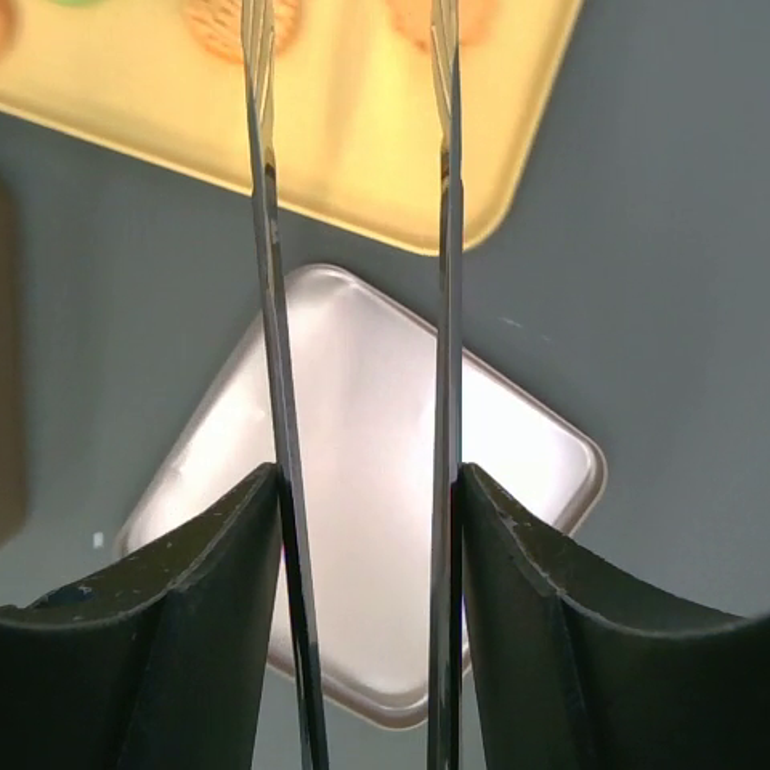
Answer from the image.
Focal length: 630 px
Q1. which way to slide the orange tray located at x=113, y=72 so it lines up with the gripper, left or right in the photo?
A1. right

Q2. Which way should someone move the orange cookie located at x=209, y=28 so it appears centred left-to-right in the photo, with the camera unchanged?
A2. right

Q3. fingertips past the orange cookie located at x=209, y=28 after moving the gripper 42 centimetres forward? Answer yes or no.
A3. yes

